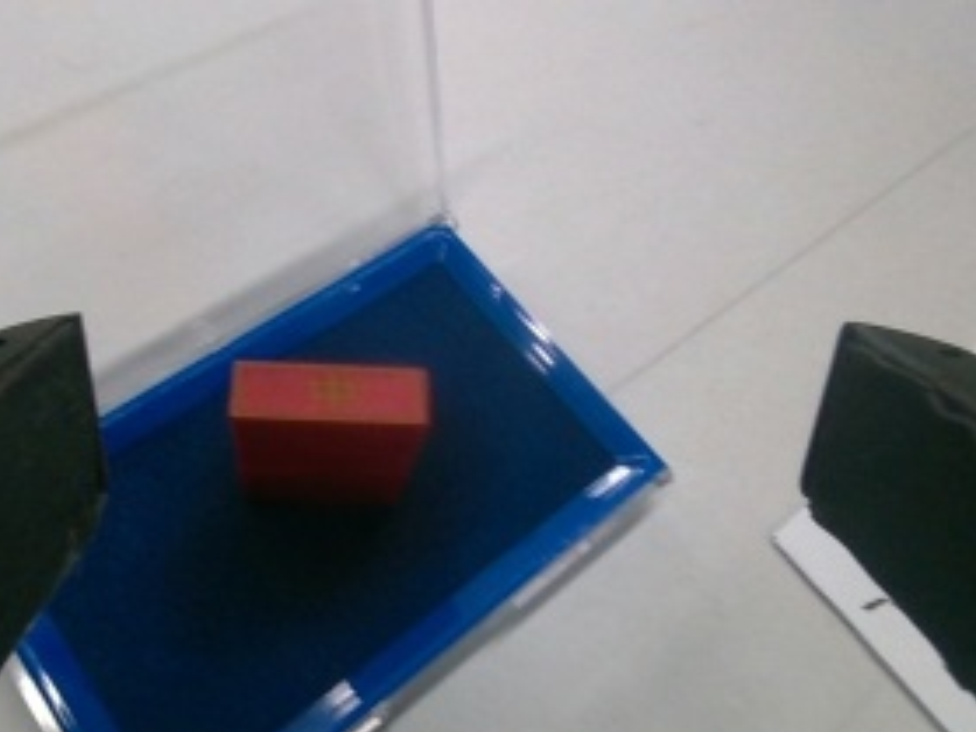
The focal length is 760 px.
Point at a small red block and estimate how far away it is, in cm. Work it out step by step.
Position in the image: (330, 425)
Edge pixels: (232, 432), (428, 432)
Span in pixels = 428 - 232 = 196 px
Real span ≈ 3.3 cm
Distance from the camera = focal length · real span / span in pixels = 760 · 3.3 / 196 = 12.8 cm
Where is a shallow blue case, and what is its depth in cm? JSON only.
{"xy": [362, 593], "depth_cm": 15.5}
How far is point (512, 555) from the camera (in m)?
0.162
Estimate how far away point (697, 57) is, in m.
0.257
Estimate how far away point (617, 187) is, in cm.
22.8
